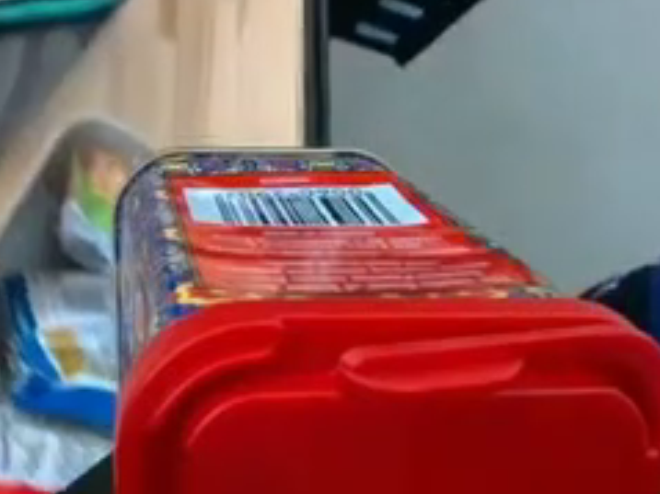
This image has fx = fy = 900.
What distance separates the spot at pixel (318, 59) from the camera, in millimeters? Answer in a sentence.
The spot at pixel (318, 59) appears at a camera distance of 655mm.
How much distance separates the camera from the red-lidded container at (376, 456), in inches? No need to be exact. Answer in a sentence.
The estimated depth of the red-lidded container at (376, 456) from the camera is 3in.
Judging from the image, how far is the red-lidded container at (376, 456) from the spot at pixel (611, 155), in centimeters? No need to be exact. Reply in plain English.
Straight-line distance, the red-lidded container at (376, 456) to the spot at pixel (611, 155): 220cm.
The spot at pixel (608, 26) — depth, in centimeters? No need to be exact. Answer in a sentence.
The spot at pixel (608, 26) is at a depth of 235cm.
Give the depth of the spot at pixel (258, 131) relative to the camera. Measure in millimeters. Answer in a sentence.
The distance between the lens and the spot at pixel (258, 131) is 602mm.
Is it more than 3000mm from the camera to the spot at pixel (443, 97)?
no
